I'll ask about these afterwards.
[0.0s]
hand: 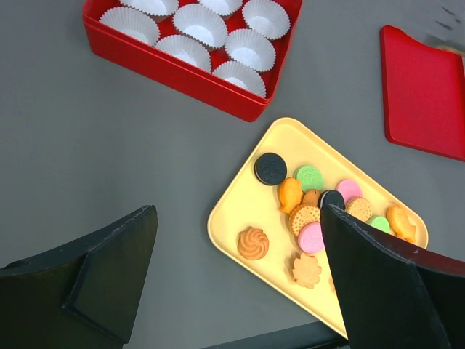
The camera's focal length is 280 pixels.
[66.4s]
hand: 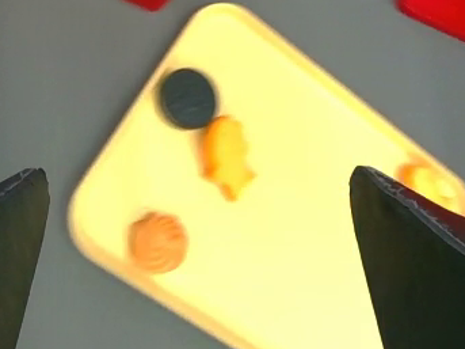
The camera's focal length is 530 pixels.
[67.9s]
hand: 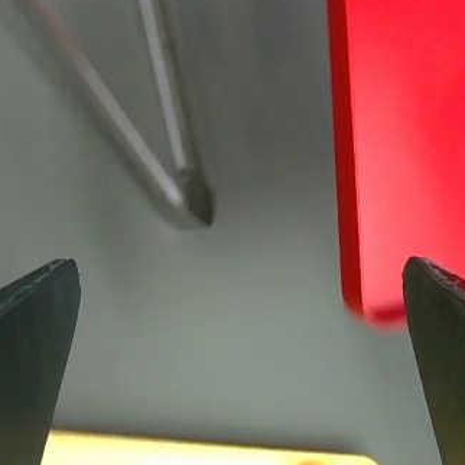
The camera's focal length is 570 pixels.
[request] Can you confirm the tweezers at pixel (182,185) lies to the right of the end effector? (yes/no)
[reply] No
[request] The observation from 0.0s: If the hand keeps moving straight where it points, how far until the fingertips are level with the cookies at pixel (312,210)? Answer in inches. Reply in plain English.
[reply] The gripper's remaining advance to be level with the cookies at pixel (312,210) is 5.0 inches.
